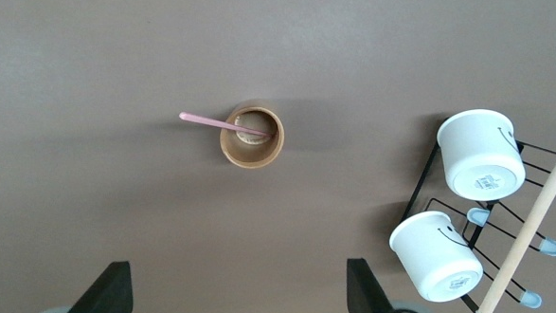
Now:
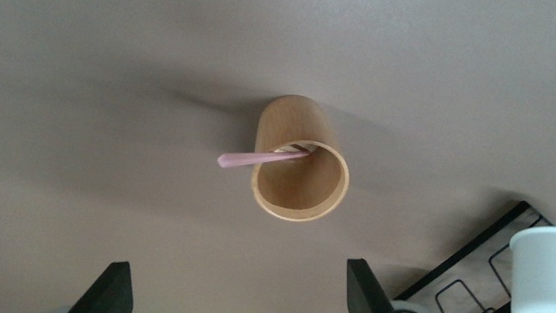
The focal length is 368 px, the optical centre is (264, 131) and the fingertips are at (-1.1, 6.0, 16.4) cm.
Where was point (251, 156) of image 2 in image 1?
[211, 121]
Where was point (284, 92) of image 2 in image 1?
[241, 100]
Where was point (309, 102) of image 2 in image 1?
[257, 99]
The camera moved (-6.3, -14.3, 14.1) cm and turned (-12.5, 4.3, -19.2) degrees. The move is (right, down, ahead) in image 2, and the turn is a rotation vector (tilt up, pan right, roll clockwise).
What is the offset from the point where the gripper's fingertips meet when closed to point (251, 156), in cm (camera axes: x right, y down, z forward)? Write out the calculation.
Match in image 1: (211, 121)
Lens distortion: small
Corrected for the turn = (211, 121) rotated by (12.5, -4.3, 19.2) degrees = (201, 17)
Disparity in y = 17 - 156 = -139 px
Pixels from centre = 17 - 131 = -114 px
Depth = (focal length × move down - pixels from centre × move ahead) / disparity = (368 × (-14.3) - (-114) × 14.1) / (-139) = (-5262.4 - (-1607.4)) / (-139) = -3655 / (-139) = 26.3 cm
Right of the camera = (x - centre x) × depth / focal length = (251 - 264) × 26.3 / 368 = -0.9 cm
Down from the camera = (y - centre y) × depth / focal length = (156 - 131) × 26.3 / 368 = 1.8 cm
From the fingertips = (right, down, depth) - fingertips = (-0.9, 1.8, 26.3) - (-1.1, 6.0, 16.4) = (0.2, -4.2, 9.9) cm
Between the fingers? no
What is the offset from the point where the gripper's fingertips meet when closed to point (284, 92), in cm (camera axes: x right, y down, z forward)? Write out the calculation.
Match in image 1: (241, 100)
Lens distortion: small
Corrected for the turn = (241, 100) rotated by (12.5, -4.3, 19.2) degrees = (238, 6)
Disparity in y = 6 - 92 = -86 px
Pixels from centre = 6 - 131 = -125 px
Depth = (focal length × move down - pixels from centre × move ahead) / disparity = (368 × (-14.3) - (-125) × 14.1) / (-86) = (-5262.4 - (-1762.5)) / (-86) = -3499.9 / (-86) = 40.7 cm
Right of the camera = (x - centre x) × depth / focal length = (284 - 264) × 40.7 / 368 = 2.2 cm
Down from the camera = (y - centre y) × depth / focal length = (92 - 131) × 40.7 / 368 = -4.3 cm
From the fingertips = (right, down, depth) - fingertips = (2.2, -4.3, 40.7) - (-1.1, 6.0, 16.4) = (3.3, -10.3, 24.3) cm
Between the fingers? no
